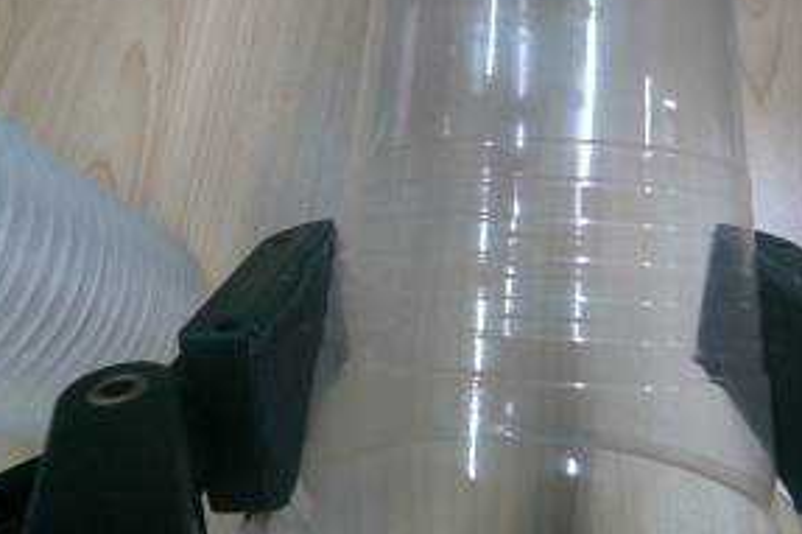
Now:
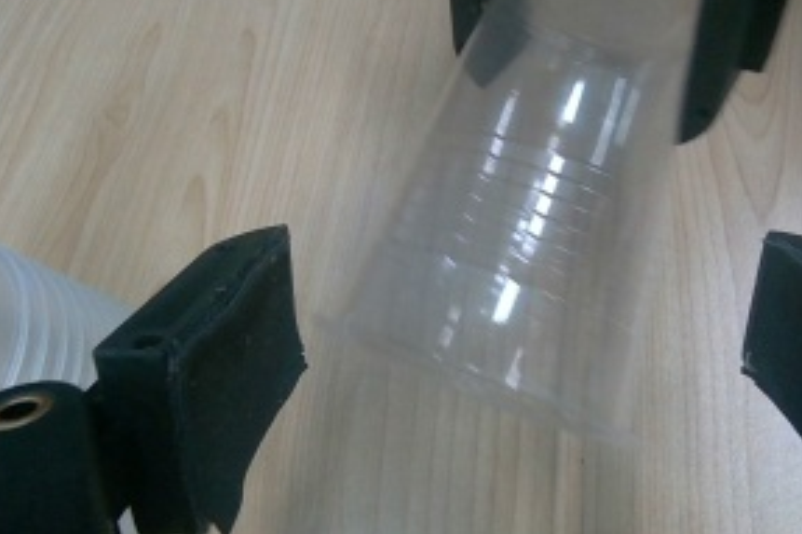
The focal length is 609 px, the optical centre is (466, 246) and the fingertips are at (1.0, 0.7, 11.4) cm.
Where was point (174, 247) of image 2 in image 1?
[111, 120]
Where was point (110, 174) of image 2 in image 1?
[28, 39]
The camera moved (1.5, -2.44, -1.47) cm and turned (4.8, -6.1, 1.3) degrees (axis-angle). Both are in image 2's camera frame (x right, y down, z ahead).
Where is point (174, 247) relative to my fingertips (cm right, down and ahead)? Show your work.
Same point in image 1: (111, 120)
Lens distortion: small
Corrected for the turn = (111, 120) rotated by (-4.8, 6.1, -1.3) degrees = (195, 184)
Disparity in y = 184 - 247 = -63 px
Pixels from centre = 184 - 246 = -62 px
Depth = (focal length * move down - pixels from centre * move ahead) / disparity = (609 * (-2.44) - (-62) * (-1.47)) / (-63) = (-1485.96 - 91.14) / (-63) = -1577.1 / (-63) = 25.0 cm
Right of the camera = (x - centre x) * depth / focal length = (174 - 466) * 25.0 / 609 = -12.0 cm
Down from the camera = (y - centre y) * depth / focal length = (247 - 246) * 25.0 / 609 = 0.0 cm
Offset = (right, down, depth) - fingertips = (-12.0, 0.0, 25.0) - (1.0, 0.7, 11.4) = (-13.0, -0.7, 13.6) cm
Would the fingertips close on that exact spot? no
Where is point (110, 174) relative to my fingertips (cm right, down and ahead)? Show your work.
Same point in image 1: (28, 39)
Lens distortion: small
Corrected for the turn = (28, 39) rotated by (-4.8, 6.1, -1.3) degrees = (125, 114)
Disparity in y = 114 - 174 = -60 px
Pixels from centre = 114 - 246 = -132 px
Depth = (focal length * move down - pixels from centre * move ahead) / disparity = (609 * (-2.44) - (-132) * (-1.47)) / (-60) = (-1485.96 - 194.04) / (-60) = -1680 / (-60) = 28.0 cm
Right of the camera = (x - centre x) * depth / focal length = (110 - 466) * 28.0 / 609 = -16.4 cm
Down from the camera = (y - centre y) * depth / focal length = (174 - 246) * 28.0 / 609 = -3.3 cm
Offset = (right, down, depth) - fingertips = (-16.4, -3.3, 28.0) - (1.0, 0.7, 11.4) = (-17.4, -4.0, 16.6) cm
Would the fingertips close on that exact spot? no
